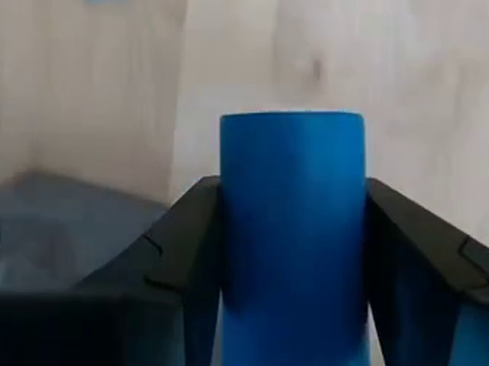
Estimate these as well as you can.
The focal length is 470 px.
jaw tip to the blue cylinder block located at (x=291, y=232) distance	25 mm
